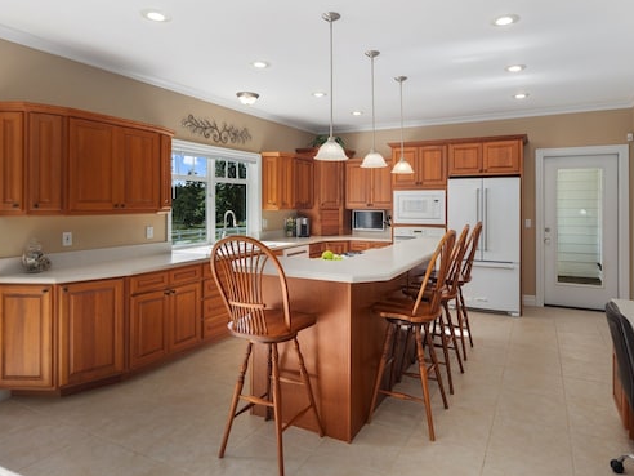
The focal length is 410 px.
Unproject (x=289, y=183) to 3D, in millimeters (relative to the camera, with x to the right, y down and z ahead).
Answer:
(-392, -790, 6002)

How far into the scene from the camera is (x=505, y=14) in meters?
2.72

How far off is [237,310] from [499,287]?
400 centimetres

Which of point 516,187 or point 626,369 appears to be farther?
point 516,187

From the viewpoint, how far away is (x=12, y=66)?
3.19m

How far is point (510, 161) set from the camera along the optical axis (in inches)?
201

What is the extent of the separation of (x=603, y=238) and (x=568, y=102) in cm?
181

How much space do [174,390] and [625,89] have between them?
5510mm

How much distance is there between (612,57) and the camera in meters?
3.47

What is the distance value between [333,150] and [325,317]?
4.31 feet

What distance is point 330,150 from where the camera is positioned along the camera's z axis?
3.16m

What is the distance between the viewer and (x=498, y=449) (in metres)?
2.40

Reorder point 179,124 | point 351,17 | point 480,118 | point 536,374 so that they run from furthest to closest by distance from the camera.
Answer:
point 480,118, point 179,124, point 536,374, point 351,17

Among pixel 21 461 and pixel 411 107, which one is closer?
pixel 21 461

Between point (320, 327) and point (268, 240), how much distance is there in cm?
354

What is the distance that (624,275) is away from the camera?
509 centimetres

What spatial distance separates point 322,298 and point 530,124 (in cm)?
456

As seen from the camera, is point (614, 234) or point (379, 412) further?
point (614, 234)

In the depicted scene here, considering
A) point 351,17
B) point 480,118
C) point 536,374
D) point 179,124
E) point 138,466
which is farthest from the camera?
point 480,118

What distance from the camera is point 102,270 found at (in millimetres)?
3408

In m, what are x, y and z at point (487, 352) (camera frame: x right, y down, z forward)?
(1.65, 1.10, 3.93)

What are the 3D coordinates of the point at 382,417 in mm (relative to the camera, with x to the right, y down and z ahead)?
(442, 1201, 2791)

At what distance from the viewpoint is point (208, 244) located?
204 inches
